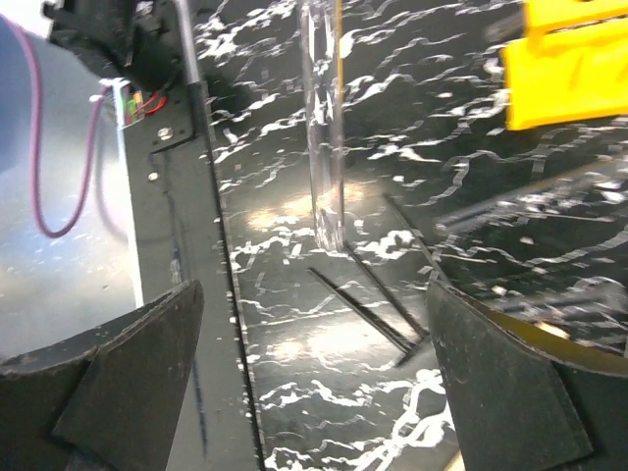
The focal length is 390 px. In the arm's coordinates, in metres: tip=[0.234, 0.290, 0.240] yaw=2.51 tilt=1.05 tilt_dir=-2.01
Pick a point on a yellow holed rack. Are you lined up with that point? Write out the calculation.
Yellow holed rack: at (567, 74)
Where the gripper would land, going straight down: (392, 293)
Offset right in the picture ~ 0.156 m
Offset up in the picture ~ 0.180 m
Picture right, in the arm's axes = (cos(yaw), sin(yaw)) = (cos(2.51), sin(2.51)) = (-0.807, 0.590)
Picture up, in the arm's axes = (-sin(yaw), cos(yaw)) = (-0.590, -0.807)
Move = offset right * picture right + offset up * picture up = 0.156 * (-0.807, 0.590) + 0.180 * (-0.590, -0.807) = (-0.232, -0.053) m
New position = tip + move = (0.234, 0.290) + (-0.232, -0.053) = (0.002, 0.237) m
Length of the move = sqrt((-0.232)**2 + (-0.053)**2) = 0.238 m
Lined up (within 0.02 m)? 0.238 >= 0.02, so no
